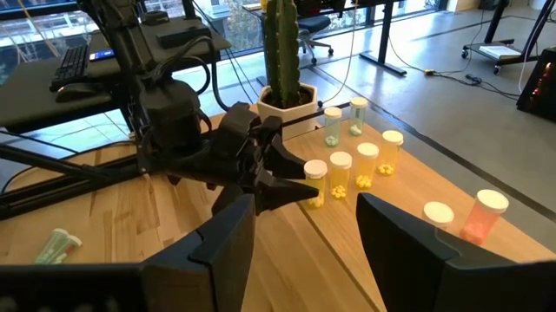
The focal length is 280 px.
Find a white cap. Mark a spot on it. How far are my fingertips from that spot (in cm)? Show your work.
Where the fingertips would meet: pixel (310, 203), depth ≈ 10.9 cm
White cap: pixel (315, 168), depth ≈ 33.1 cm
Ahead = object depth - fingertip depth = 33.1 - 10.9 = 22.2 cm
Right of the fingertips ≈ 2.8 cm
Down from the fingertips ≈ -0.3 cm
Straight-line distance = sqrt(ahead^2 + right^2 + down^2) = sqrt(22.2^2 + 2.8^2 + (-0.3)^2) = 22.4 cm
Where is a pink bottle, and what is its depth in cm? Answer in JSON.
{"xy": [491, 204], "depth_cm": 27.0}
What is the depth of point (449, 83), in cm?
270.5
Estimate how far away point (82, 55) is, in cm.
109.6
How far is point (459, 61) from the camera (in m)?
3.073
